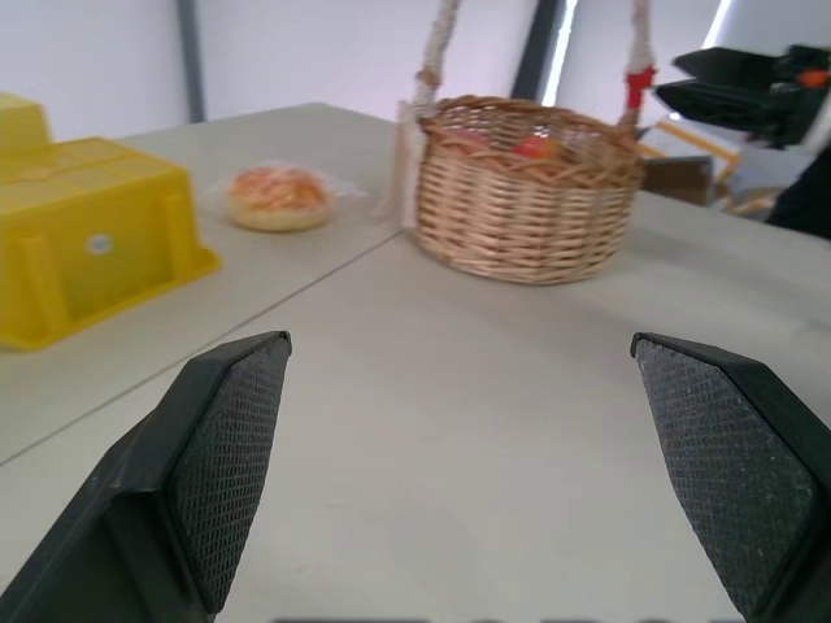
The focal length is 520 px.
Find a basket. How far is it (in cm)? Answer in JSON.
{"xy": [527, 194], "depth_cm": 36.9}
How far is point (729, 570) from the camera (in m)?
0.073
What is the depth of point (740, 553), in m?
0.070
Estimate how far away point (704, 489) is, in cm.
7.9
